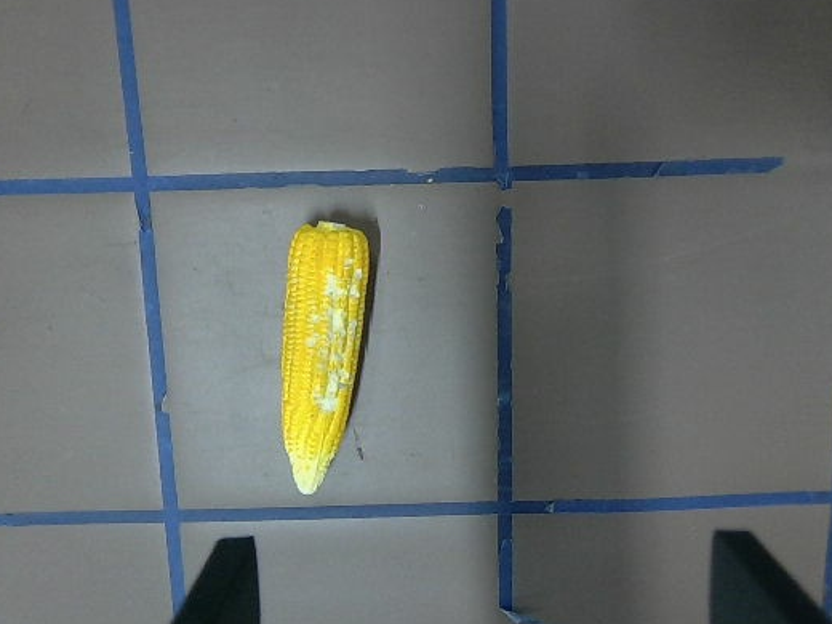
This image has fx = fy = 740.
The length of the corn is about 185 mm.
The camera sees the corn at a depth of 459 mm.
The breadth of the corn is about 48 mm.
